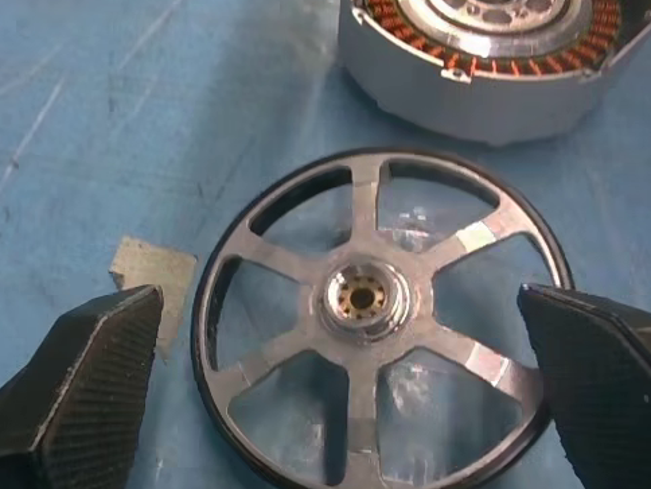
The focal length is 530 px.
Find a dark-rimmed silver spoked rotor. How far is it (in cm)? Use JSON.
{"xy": [363, 297], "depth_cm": 11.3}
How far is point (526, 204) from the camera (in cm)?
11.3
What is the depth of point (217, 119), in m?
0.174
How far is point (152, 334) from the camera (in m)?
0.096
